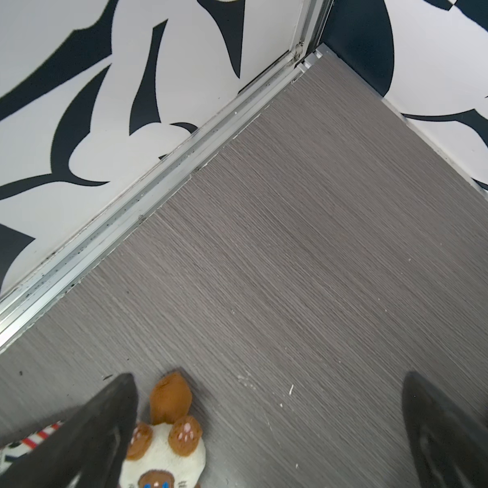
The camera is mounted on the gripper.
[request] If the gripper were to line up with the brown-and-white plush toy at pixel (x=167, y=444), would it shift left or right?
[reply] left
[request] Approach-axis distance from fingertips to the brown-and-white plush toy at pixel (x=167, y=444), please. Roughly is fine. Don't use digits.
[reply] seven centimetres
